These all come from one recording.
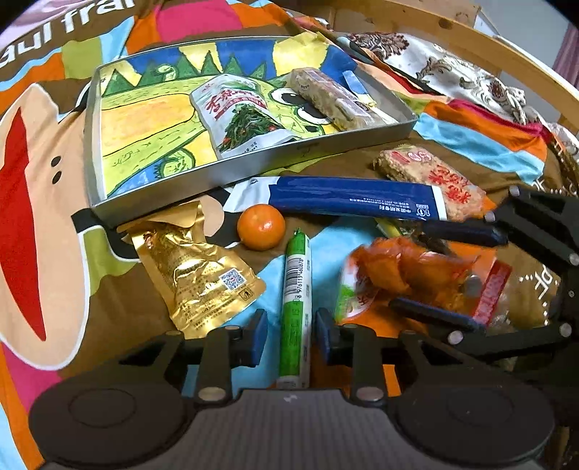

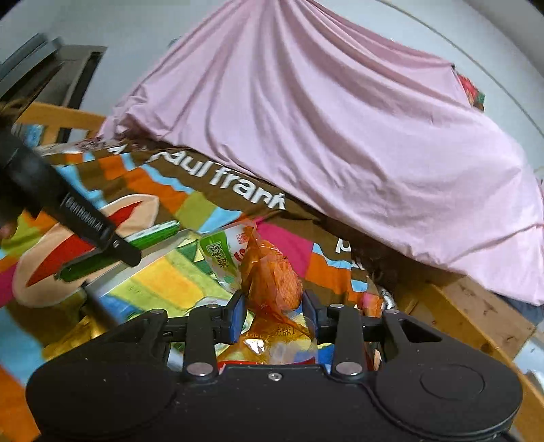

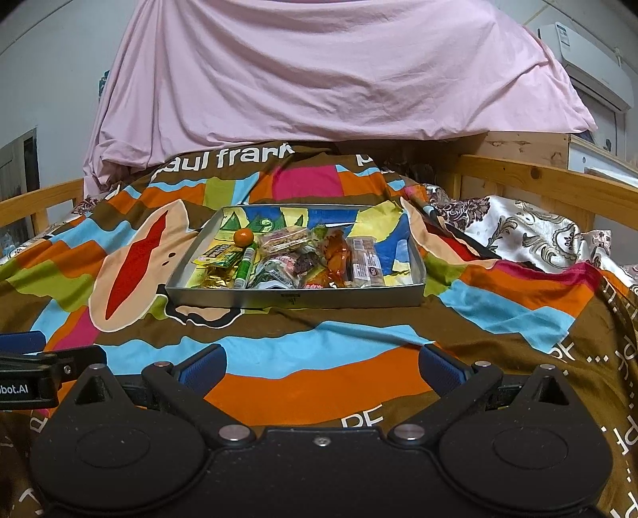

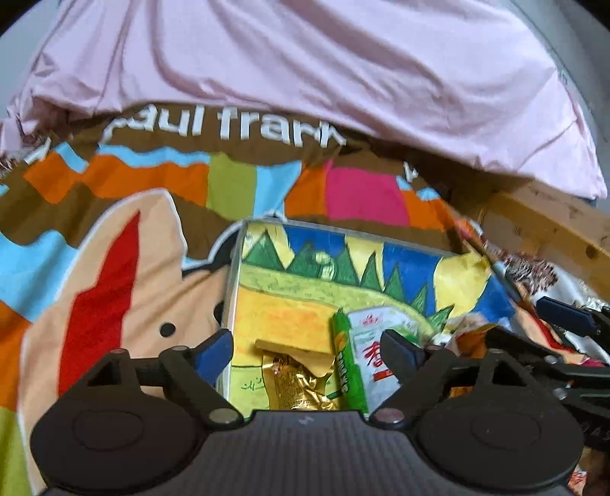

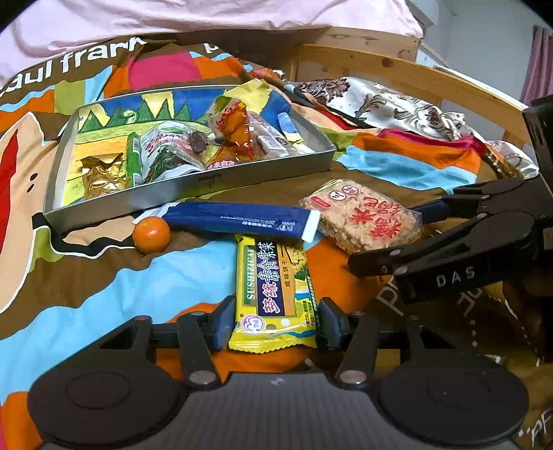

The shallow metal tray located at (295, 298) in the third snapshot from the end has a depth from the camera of 35.9 cm.
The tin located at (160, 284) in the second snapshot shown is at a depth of 36.7 cm.
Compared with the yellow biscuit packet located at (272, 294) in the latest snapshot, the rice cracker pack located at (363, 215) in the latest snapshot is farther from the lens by 4.2 cm.
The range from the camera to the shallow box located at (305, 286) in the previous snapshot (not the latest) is 29.1 cm.
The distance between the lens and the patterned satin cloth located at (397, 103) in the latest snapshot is 38.1 cm.
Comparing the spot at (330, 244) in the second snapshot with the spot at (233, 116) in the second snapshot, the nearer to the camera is the spot at (330, 244) in the second snapshot.
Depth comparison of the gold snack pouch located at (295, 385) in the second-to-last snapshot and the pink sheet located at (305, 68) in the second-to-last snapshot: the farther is the pink sheet.
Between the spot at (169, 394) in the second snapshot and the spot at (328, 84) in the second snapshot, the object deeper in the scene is the spot at (328, 84) in the second snapshot.
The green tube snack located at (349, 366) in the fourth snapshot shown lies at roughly 21.8 cm from the camera.
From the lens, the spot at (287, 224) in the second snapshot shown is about 56.5 cm away.
